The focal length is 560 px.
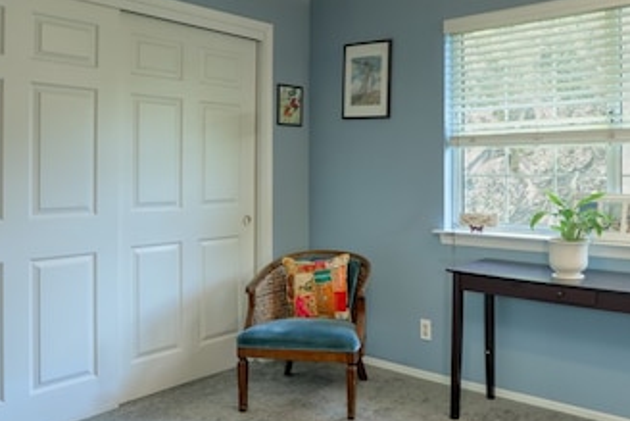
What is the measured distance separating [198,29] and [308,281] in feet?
5.21

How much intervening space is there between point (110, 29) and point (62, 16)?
0.22m

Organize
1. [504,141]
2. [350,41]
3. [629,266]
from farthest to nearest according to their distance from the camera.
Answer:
[350,41] > [504,141] > [629,266]

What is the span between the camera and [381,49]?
336 cm

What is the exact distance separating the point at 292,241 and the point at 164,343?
0.97 metres

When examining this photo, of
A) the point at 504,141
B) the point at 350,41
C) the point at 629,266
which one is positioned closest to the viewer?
the point at 629,266

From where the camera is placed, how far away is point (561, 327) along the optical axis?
2703 mm

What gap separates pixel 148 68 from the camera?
10.4 feet

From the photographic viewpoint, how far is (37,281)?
2.84m

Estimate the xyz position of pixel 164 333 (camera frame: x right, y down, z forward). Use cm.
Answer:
(-80, 66, 334)

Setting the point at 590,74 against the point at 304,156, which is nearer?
the point at 590,74

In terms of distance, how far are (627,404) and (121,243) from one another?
264cm

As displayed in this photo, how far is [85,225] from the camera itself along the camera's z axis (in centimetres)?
296

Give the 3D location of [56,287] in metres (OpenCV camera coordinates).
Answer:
(-1.18, 0.34, 2.91)

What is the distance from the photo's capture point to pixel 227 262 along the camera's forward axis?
358 centimetres

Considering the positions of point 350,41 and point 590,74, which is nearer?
point 590,74

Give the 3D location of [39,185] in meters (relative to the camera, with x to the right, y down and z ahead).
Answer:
(-1.23, -0.13, 2.80)

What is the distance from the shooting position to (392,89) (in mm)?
3336

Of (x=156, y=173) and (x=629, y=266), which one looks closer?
(x=629, y=266)

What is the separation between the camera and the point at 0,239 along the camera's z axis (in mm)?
2723

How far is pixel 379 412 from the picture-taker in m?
2.88

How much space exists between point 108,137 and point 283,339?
1.34 meters

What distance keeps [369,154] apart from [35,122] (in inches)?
69.4
